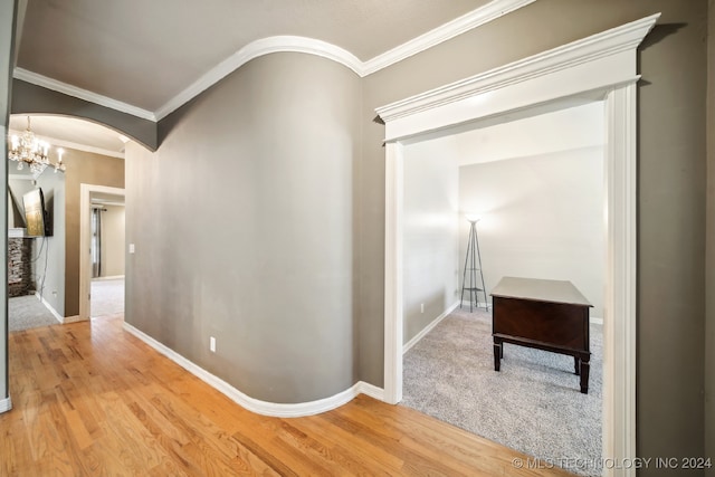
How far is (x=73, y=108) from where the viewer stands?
99.0 inches

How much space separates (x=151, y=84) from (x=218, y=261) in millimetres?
1816

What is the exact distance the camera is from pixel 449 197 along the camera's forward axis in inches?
186

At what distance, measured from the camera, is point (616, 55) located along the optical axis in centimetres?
125

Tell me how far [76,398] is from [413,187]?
3.72 m

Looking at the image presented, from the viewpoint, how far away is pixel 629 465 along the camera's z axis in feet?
4.08

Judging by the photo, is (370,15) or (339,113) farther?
(339,113)

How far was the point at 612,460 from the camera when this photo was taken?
50.2 inches

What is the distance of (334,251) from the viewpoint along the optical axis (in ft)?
6.56

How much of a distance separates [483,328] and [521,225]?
6.84ft

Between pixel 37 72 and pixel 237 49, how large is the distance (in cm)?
188

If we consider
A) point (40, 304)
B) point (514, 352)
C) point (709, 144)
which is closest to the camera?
point (709, 144)

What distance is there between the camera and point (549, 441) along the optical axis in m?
1.65

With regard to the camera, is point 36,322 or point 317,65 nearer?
point 317,65

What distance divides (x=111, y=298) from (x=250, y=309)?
5.62 meters

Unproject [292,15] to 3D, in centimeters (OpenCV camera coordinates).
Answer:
(-42, -143, 167)

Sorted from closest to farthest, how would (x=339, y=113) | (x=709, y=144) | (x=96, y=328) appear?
1. (x=709, y=144)
2. (x=339, y=113)
3. (x=96, y=328)

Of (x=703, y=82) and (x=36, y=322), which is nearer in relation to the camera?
(x=703, y=82)

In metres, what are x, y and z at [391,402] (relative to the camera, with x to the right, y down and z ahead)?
(0.26, 1.26, 2.00)

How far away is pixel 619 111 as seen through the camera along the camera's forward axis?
125 cm

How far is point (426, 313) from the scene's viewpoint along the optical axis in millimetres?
3662

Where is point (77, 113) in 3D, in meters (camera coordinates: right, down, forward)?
(-2.73, -1.22, 2.54)

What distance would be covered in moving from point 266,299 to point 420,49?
83.5 inches
